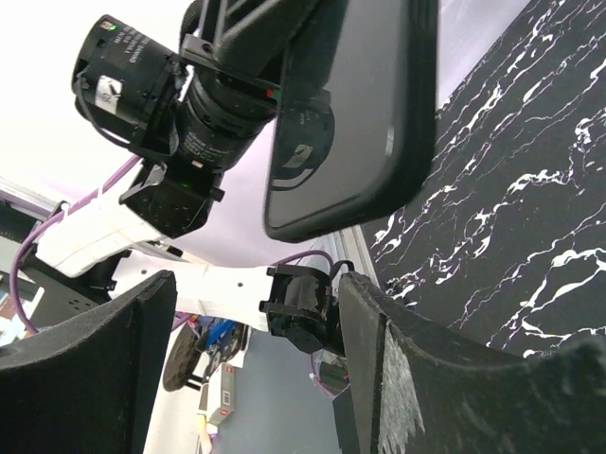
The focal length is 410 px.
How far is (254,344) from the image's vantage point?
2.761ft

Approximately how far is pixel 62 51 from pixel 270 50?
562 millimetres

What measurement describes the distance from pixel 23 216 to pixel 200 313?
21.01 inches

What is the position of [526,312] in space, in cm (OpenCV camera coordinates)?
(19.2, 7.4, 36.3)

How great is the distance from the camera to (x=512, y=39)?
561 mm

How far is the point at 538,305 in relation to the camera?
357 mm

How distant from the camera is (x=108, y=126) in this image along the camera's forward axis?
0.862ft

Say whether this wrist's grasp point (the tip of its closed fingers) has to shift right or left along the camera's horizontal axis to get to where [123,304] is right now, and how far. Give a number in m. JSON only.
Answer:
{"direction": "left", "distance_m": 0.029}

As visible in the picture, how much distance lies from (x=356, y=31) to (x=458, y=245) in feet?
1.29

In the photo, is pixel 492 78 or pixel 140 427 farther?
pixel 492 78

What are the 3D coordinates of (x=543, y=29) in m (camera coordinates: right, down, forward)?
(0.292, -0.240, 0.516)

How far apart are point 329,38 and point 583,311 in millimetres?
305

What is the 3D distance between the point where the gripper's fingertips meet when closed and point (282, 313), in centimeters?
31.1

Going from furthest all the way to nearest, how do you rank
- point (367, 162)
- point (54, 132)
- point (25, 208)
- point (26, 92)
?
point (25, 208) → point (54, 132) → point (26, 92) → point (367, 162)

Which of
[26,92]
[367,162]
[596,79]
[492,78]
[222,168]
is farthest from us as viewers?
[26,92]

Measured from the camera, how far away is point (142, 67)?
24.6 centimetres

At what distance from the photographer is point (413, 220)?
569 mm

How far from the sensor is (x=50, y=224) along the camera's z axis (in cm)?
42.5

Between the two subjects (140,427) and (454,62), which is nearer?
(140,427)

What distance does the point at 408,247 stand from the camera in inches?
21.59

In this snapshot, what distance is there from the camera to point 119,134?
10.65 inches

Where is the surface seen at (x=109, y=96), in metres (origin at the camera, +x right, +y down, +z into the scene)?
(-0.120, -0.081, 0.247)

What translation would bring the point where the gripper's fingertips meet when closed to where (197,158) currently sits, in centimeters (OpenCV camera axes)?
(-5.7, -6.7, 13.7)

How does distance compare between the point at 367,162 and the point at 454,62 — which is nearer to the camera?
the point at 367,162

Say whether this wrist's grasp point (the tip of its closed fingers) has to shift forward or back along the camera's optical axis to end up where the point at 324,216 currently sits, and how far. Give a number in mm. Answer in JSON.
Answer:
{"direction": "back", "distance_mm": 35}

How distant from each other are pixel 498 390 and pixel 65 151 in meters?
0.76

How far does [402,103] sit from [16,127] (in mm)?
744
